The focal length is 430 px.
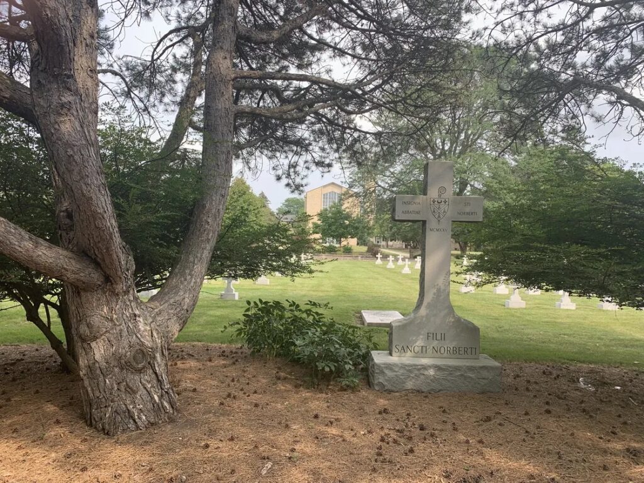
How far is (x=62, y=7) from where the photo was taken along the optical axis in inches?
120

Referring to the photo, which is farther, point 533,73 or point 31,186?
point 533,73

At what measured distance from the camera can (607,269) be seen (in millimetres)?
4109

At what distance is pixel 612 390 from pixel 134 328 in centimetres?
534

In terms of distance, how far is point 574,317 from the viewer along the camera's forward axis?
1134 centimetres

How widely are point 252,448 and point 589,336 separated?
8439 mm

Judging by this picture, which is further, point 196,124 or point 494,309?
point 494,309

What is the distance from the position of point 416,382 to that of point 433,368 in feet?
0.81

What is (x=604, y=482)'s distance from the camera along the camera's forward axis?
2857 millimetres

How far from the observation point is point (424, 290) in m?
5.22

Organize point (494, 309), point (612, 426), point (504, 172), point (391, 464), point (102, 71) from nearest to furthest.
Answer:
point (391, 464) → point (612, 426) → point (102, 71) → point (494, 309) → point (504, 172)

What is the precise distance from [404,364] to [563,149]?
10.9ft

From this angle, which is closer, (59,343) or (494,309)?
(59,343)

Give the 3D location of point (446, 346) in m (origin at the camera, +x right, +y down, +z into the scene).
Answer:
(1.47, 1.23, 5.10)

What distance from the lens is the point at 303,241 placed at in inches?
245

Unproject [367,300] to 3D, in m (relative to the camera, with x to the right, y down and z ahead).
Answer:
(1.40, 1.81, 13.33)

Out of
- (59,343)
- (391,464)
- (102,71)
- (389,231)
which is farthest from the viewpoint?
(389,231)

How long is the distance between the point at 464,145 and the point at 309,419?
86.9 ft

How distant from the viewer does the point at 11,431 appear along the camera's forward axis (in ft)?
11.3

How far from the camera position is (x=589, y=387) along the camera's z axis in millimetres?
5246

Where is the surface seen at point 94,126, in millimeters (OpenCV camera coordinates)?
(-1807, -917, 3449)

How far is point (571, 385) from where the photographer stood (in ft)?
17.4

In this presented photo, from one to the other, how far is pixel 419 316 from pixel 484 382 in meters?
0.98
